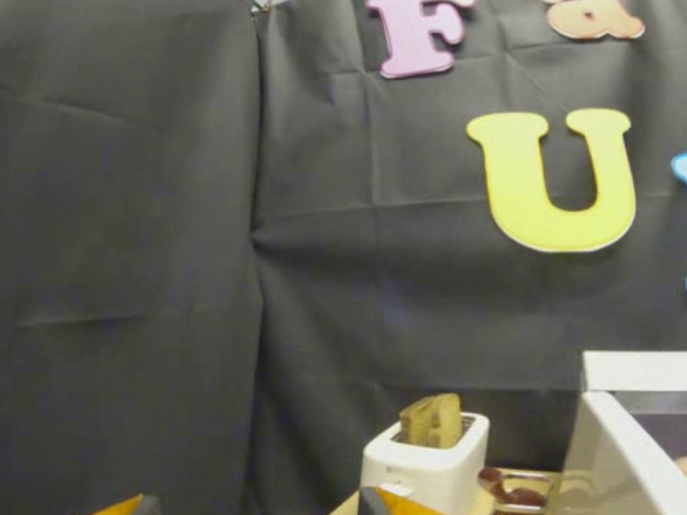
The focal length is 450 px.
Query: Which is more close to camera, pixel <95, 413> or the rack at <514, 493>?
[a] pixel <95, 413> [b] the rack at <514, 493>
Result: b
Query: At what distance from the camera does pixel <452, 497> appear?
[a] 158.5 centimetres [b] 43.2 centimetres [c] 22.5 centimetres [d] 82.7 centimetres
Result: b
Query: I want to know how far pixel <446, 227> is from the camera.
[a] 85.3 centimetres [b] 143.5 centimetres
Result: a
Query: 170 centimetres — is pixel <494, 270> closer than that to the camera?
[a] Yes [b] No
Result: a
Query: Say whether pixel <83, 369> sits closer to the lens than pixel <620, 285> does.
[a] Yes [b] No
Result: a
Query: camera to pixel <251, 161> distance pls
[a] 197.6 centimetres [b] 98.6 centimetres
Result: b
